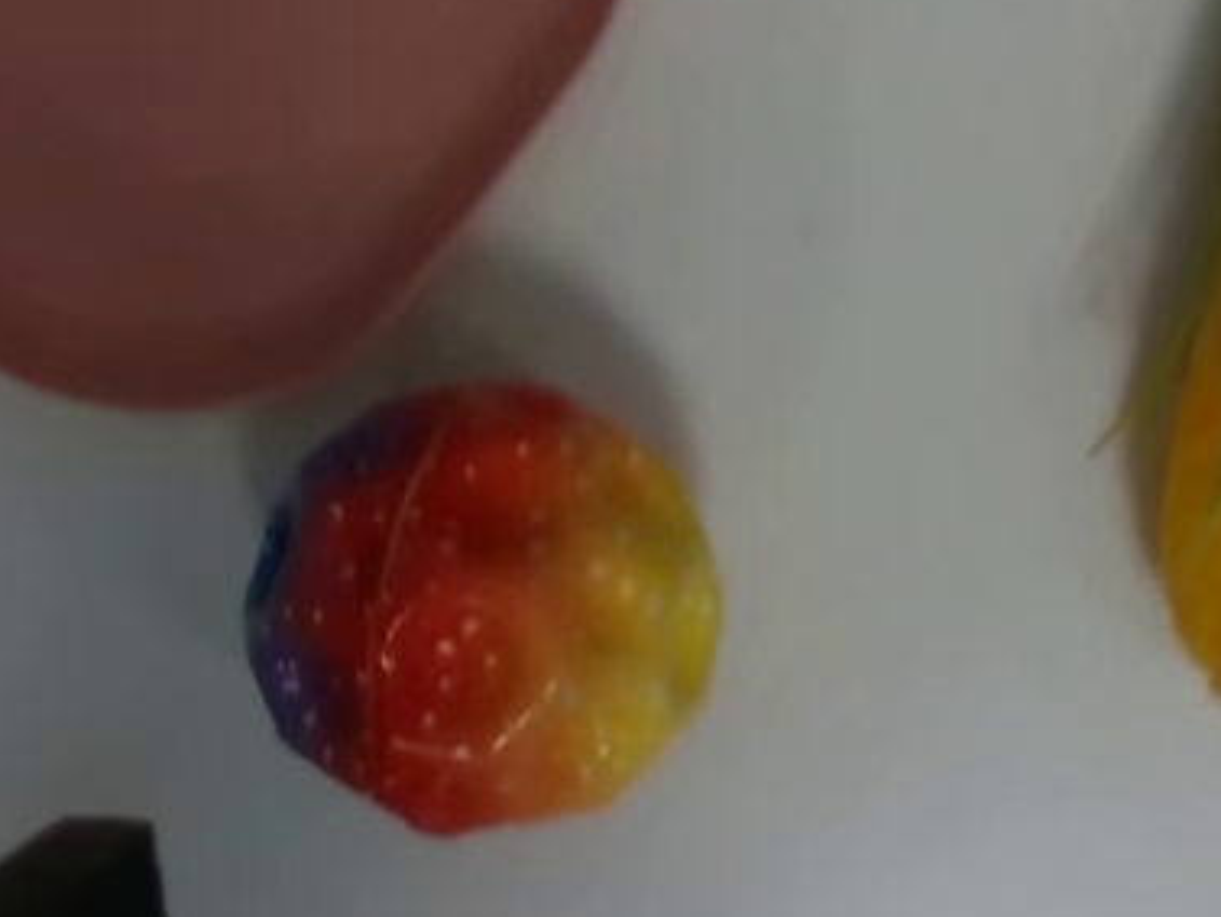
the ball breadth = 63 millimetres
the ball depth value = 254 millimetres
